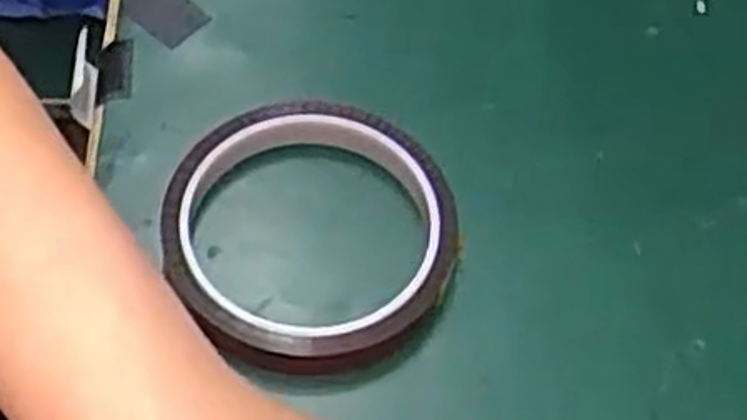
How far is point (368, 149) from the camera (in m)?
0.333
